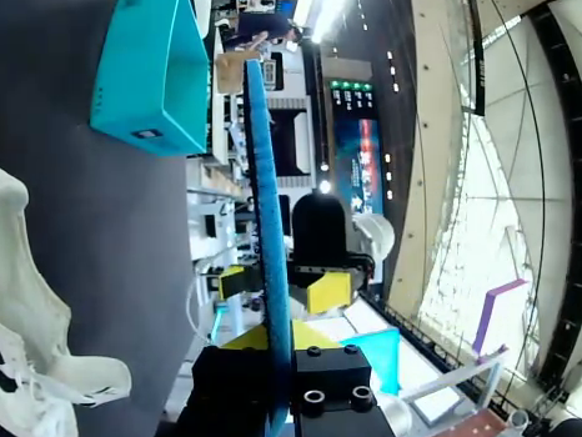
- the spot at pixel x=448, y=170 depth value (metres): 5.20
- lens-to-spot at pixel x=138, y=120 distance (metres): 0.35
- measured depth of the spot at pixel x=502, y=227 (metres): 3.90
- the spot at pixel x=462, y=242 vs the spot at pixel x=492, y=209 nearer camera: spot at pixel x=492, y=209
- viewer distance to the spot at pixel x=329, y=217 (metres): 0.29
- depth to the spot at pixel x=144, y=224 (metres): 0.57
